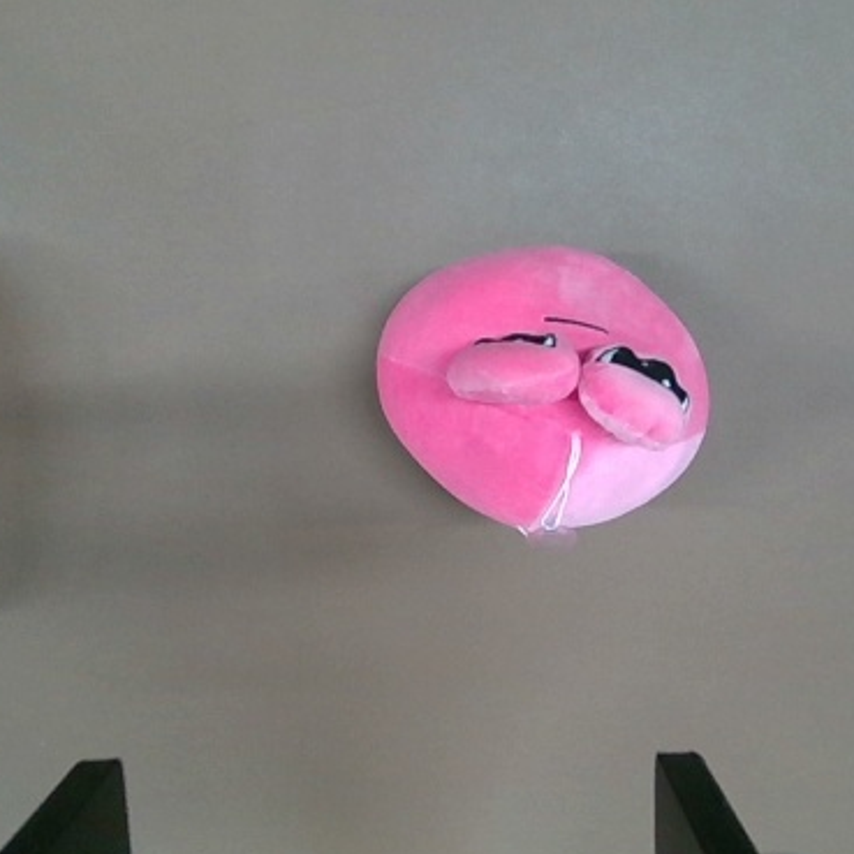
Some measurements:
Are my finger tips less than 600 millimetres off from the pink plush?
yes
How far is the black-and-white eye located at x=619, y=355 from the end effector fingertips?
297 millimetres
